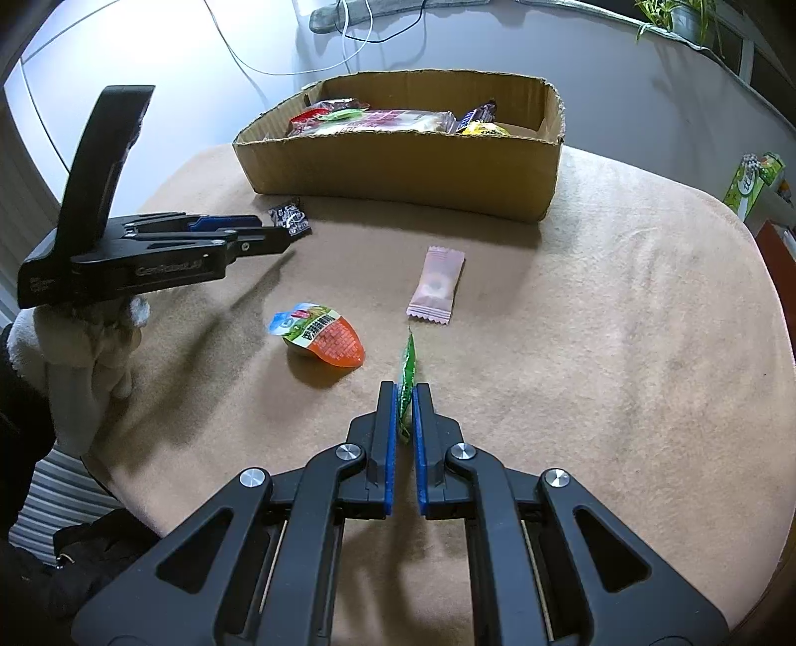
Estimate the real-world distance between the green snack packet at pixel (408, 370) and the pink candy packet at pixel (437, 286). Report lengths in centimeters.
5.1 cm
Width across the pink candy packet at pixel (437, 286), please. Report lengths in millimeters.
21 mm
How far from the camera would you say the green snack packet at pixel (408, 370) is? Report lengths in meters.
0.138 m
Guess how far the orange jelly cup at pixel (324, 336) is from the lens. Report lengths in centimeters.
13.8 cm
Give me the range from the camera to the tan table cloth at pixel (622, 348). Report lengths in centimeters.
13.0 cm
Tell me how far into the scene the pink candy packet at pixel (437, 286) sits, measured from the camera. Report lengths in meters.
0.164 m
